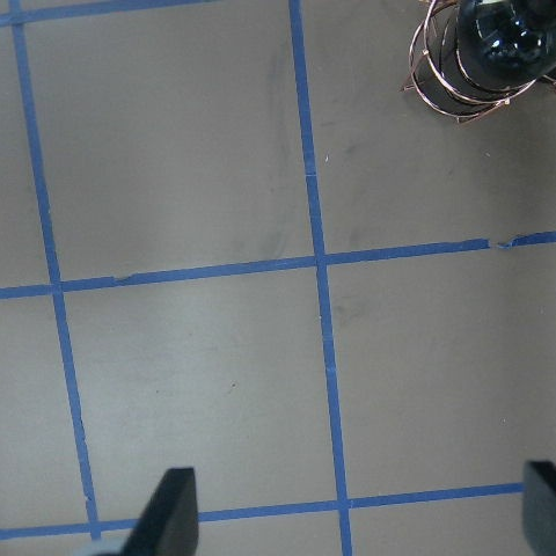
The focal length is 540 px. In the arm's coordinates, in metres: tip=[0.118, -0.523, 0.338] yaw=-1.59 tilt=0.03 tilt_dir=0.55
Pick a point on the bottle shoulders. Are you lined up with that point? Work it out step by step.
Bottle shoulders: at (511, 35)
Going straight down, the gripper lands at: (336, 315)
Error right in the picture ≈ 0.099 m
Error up in the picture ≈ 0.184 m
Picture right, in the arm's axes = (cos(yaw), sin(yaw)) = (cos(-1.59), sin(-1.59)) = (-0.019, -1.000)
Picture up, in the arm's axes = (-sin(yaw), cos(yaw)) = (1.000, -0.019)
Move = error right × picture right + error up × picture up = 0.099 × (-0.019, -1.000) + 0.184 × (1.000, -0.019) = (0.182, -0.102) m
New position = tip + move = (0.118, -0.523) + (0.182, -0.102) = (0.300, -0.625) m
Distance to move = √(0.182² + (-0.102)²) = 0.209 m
Lined up (within 0.02 m)? 0.209 ≥ 0.02, so no
